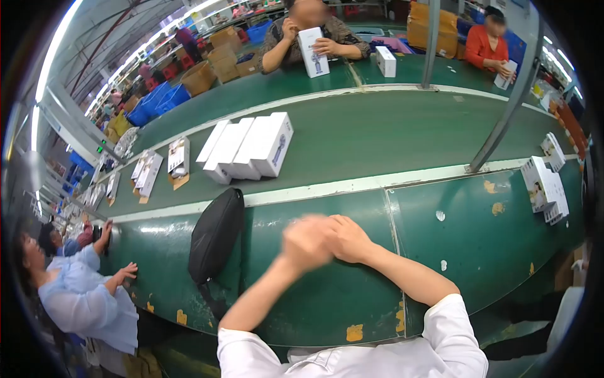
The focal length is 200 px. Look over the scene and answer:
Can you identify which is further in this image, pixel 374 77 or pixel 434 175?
pixel 374 77

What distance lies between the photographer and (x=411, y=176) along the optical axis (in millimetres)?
505

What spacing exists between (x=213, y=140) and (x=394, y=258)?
656 millimetres

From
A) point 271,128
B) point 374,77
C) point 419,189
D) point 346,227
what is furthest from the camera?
point 374,77

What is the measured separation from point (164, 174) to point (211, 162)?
0.42 m

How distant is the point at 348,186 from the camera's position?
534 millimetres

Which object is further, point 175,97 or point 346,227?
point 175,97

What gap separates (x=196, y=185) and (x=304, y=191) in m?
0.44

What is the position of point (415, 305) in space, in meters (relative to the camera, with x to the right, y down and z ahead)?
(0.267, 0.264, 0.348)

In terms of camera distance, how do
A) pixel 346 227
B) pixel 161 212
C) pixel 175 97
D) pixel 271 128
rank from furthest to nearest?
pixel 175 97 > pixel 161 212 > pixel 271 128 > pixel 346 227

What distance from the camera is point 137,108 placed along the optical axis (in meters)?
2.72

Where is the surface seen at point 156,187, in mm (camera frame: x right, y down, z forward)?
(-711, -31, 750)

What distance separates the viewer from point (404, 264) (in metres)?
0.37

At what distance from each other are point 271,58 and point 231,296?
1.00 m

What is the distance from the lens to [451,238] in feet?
1.34

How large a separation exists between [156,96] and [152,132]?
2.74 m

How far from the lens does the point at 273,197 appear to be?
0.57m

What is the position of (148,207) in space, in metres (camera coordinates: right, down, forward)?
(-0.727, 0.065, 0.696)

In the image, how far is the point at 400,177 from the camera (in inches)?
20.09

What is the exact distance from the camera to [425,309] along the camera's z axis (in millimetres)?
330

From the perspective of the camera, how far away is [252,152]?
1.776 feet

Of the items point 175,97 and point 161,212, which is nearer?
point 161,212

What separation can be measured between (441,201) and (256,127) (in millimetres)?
611
